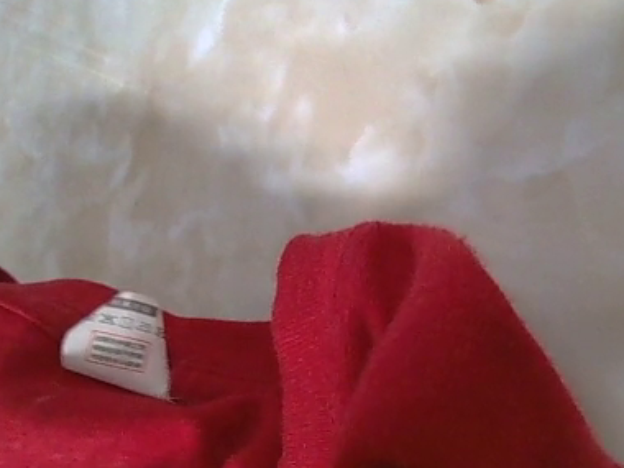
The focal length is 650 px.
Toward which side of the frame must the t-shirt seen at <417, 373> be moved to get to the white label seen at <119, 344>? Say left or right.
left
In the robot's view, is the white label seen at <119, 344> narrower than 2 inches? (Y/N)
Y
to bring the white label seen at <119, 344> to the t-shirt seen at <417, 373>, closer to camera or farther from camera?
closer
